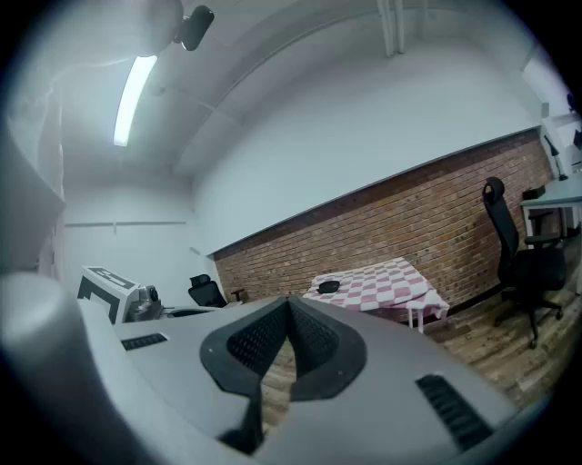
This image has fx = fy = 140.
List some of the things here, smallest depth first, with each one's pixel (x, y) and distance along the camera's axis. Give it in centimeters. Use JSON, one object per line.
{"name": "pink checkered tablecloth", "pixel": [395, 284], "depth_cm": 64.0}
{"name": "black object", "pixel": [329, 286], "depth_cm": 91.2}
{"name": "black office chair", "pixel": [205, 291], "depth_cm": 173.6}

